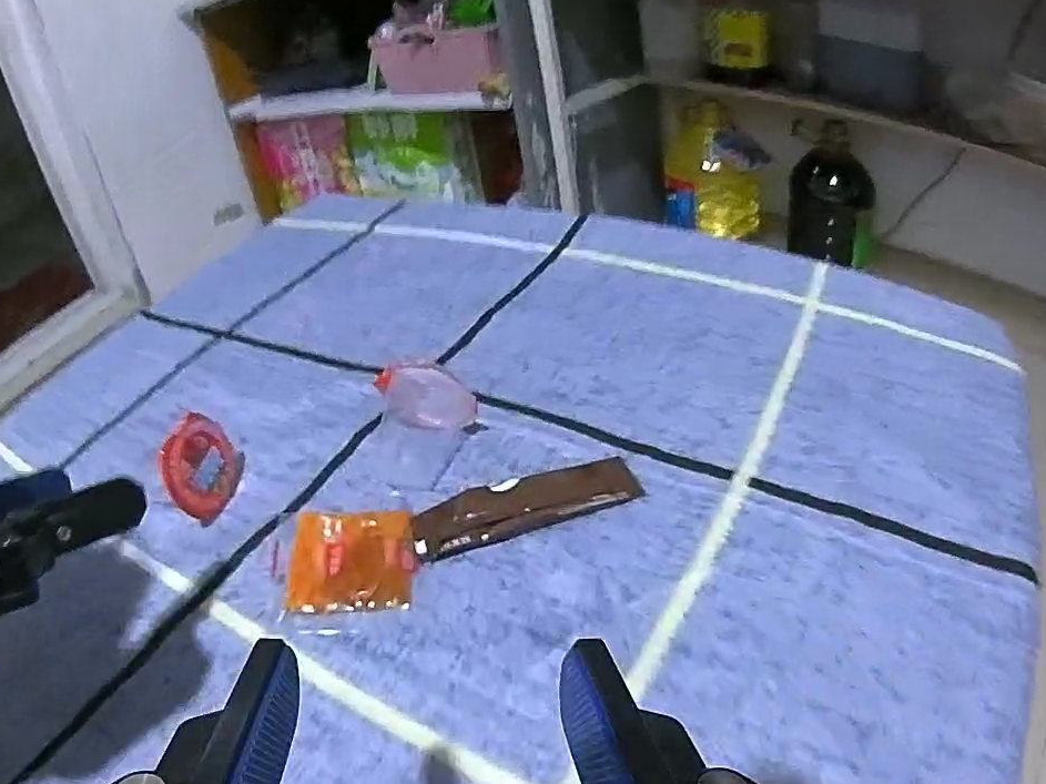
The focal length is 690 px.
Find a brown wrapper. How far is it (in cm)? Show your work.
Position in the image: (524, 510)
Edge pixels: (412, 537), (632, 472)
Size in the image = sqrt((632 - 412)**2 + (537 - 472)**2) = 229 px
Real size ~ 9.4 cm
Distance from the camera = focal length * real size / size in the image = 690 * 9.4 / 229 = 28.3 cm
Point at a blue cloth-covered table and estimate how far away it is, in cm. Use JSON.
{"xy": [851, 588], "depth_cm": 21.2}
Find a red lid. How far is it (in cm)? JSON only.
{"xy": [204, 466], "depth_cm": 30.1}
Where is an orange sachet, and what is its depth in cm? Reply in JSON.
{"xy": [348, 571], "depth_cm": 26.7}
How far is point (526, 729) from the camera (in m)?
0.206
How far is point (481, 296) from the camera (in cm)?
40.0
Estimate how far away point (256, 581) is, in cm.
27.5
